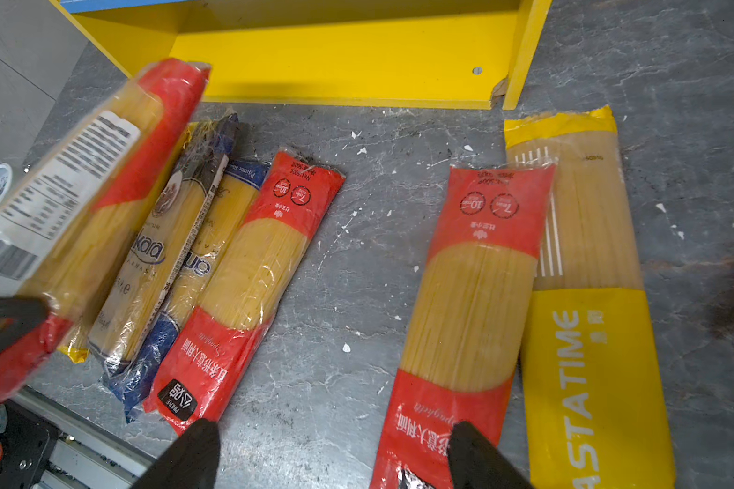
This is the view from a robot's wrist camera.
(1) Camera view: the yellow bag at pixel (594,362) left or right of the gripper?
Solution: Right
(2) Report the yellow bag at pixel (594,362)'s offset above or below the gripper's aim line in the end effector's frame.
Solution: Down by 3in
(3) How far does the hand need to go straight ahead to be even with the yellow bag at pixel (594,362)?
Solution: 4in
